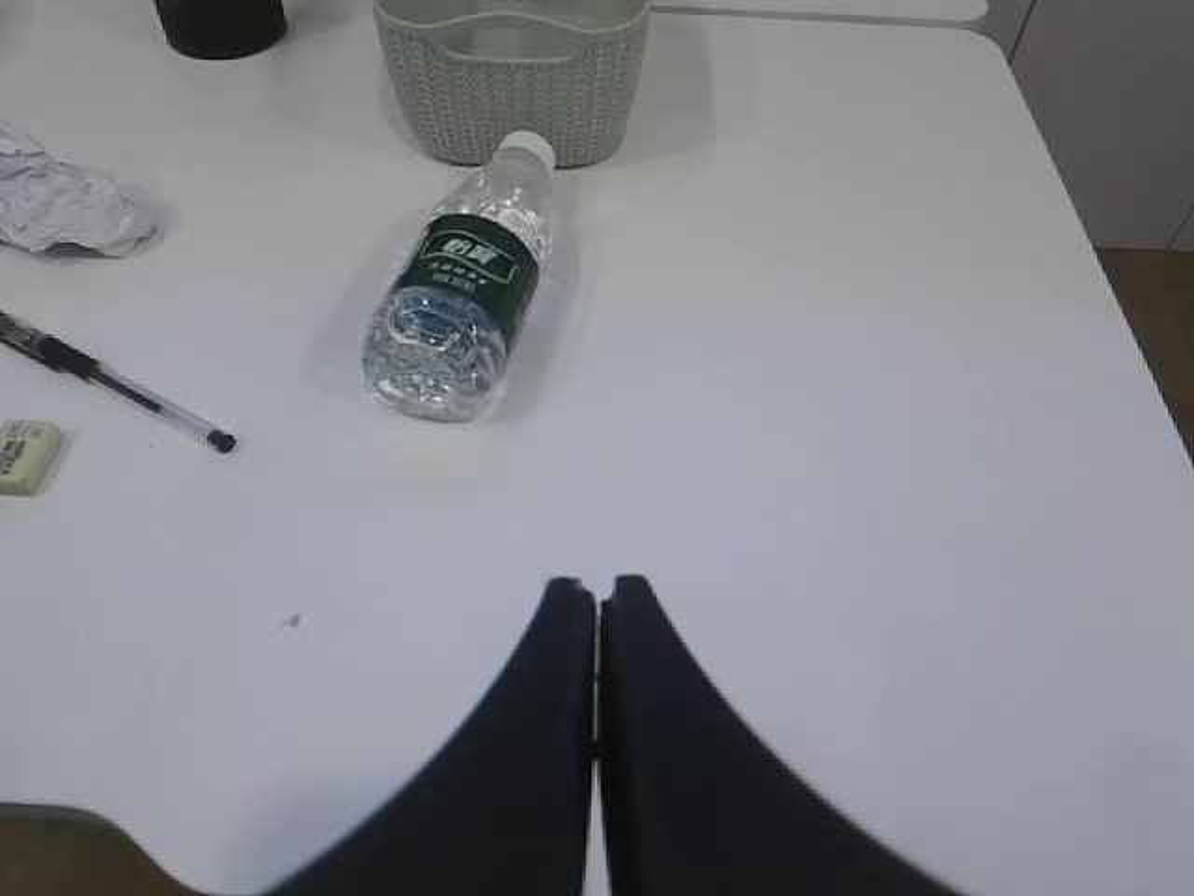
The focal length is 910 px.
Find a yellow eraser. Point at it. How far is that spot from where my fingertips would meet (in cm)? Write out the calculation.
Where the fingertips would meet: at (592, 605), depth ~ 12.1 cm
Yellow eraser: at (28, 456), depth ~ 39.1 cm
Forward = object depth - fingertip depth = 39.1 - 12.1 = 27.0 cm
Right of the fingertips ~ -24.1 cm
Down from the fingertips ~ -0.7 cm
Total distance = sqrt(forward**2 + right**2 + down**2) = sqrt(27.0**2 + (-24.1)**2 + (-0.7)**2) = 36.2 cm
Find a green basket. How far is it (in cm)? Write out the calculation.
Position in the image: (515, 84)
Edge pixels: (390, 84), (637, 84)
Size in the image = 637 - 390 = 247 px
Physical size ~ 13.9 cm
Depth = focal length * physical size / size in the image = 910 * 13.9 / 247 = 51.2 cm
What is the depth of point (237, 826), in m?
0.312
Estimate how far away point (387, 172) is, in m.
0.543
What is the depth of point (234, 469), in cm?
40.4
